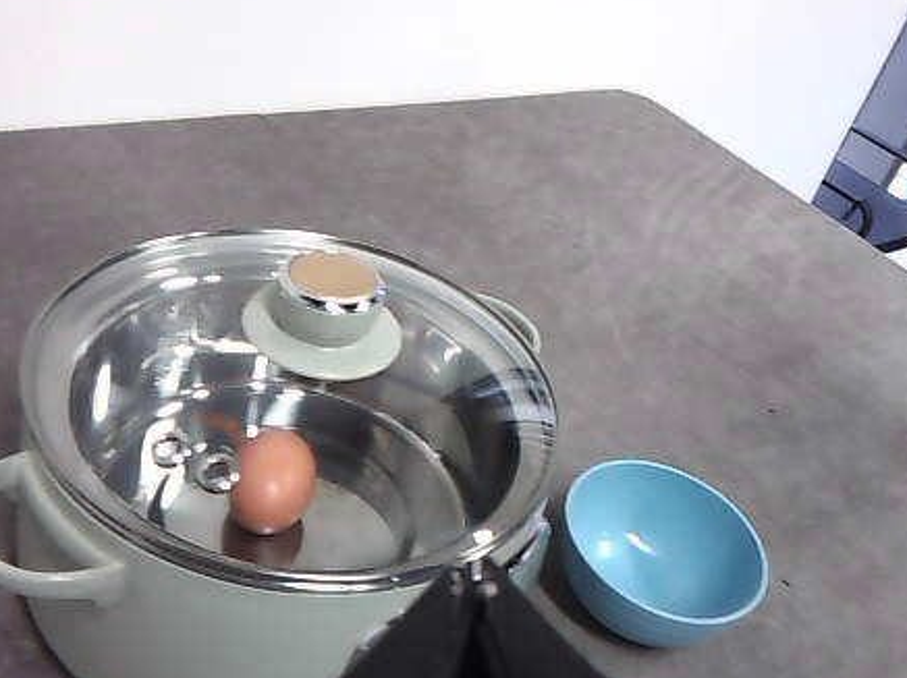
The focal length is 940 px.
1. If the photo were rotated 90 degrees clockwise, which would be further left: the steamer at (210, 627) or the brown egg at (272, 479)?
The steamer
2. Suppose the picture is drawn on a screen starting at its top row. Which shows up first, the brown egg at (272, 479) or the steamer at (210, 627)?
The brown egg
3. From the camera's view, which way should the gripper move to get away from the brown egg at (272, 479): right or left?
Right
